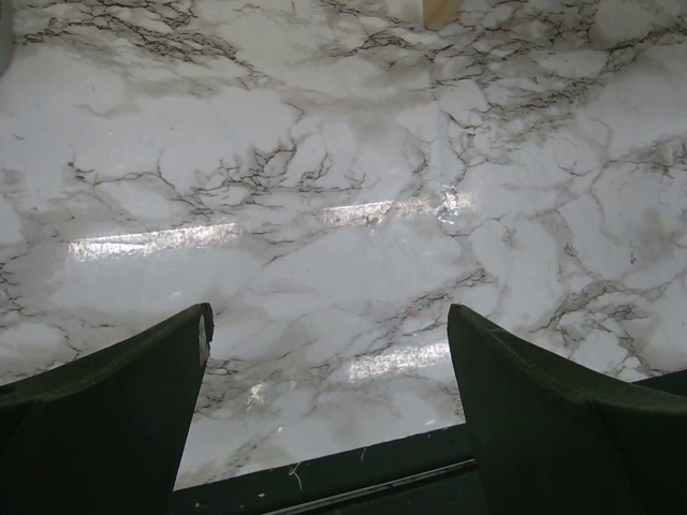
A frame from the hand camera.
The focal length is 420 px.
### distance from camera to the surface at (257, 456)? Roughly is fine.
Approximately 289mm.

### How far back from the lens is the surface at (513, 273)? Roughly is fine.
Approximately 346mm.

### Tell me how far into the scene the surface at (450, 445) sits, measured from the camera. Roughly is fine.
Approximately 326mm.

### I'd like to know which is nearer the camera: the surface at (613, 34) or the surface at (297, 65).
The surface at (297, 65).

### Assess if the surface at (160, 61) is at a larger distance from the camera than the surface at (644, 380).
No.

